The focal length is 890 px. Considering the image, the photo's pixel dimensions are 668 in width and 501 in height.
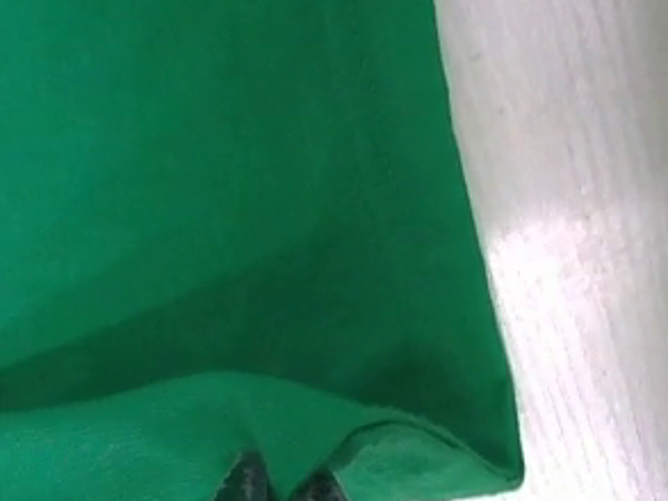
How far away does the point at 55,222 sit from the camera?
0.613 ft

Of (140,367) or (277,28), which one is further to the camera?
(140,367)

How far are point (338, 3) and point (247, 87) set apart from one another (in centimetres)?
2.3

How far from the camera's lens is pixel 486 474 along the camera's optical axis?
7.50 inches

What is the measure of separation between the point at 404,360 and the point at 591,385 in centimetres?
3.9

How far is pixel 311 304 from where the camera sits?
18.5 cm

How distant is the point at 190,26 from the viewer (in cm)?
16.9

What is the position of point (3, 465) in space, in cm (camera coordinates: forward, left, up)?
(18.7, 7.3, -4.7)

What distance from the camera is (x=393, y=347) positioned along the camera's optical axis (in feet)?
0.611

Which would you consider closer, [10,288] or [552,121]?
[552,121]

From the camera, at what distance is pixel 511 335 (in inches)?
7.27

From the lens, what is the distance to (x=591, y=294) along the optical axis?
17.9 centimetres

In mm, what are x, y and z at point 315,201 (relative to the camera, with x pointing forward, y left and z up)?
(178, 4, 9)

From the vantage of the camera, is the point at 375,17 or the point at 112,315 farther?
the point at 112,315

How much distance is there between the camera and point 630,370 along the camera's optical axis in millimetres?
183

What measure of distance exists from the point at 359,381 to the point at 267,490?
0.236 feet

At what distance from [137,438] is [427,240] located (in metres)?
0.070

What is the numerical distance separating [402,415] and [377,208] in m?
0.044

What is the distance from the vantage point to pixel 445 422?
0.189m

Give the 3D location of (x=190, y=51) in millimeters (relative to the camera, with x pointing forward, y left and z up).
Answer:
(171, 27, 37)

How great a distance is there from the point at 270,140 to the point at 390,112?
0.024 metres
